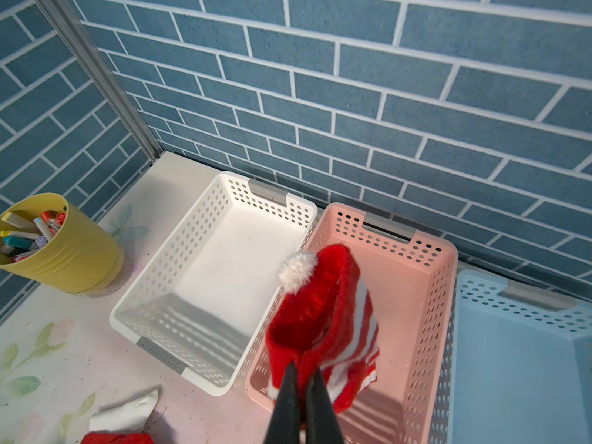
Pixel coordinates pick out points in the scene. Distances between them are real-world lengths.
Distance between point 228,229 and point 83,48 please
approximately 41.3 cm
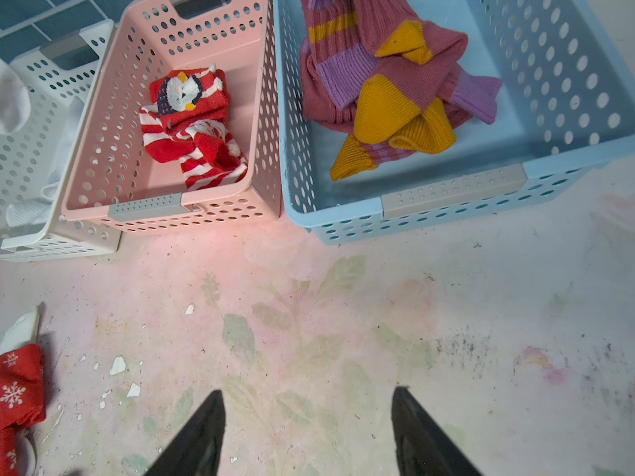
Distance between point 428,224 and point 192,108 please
approximately 27.0 cm
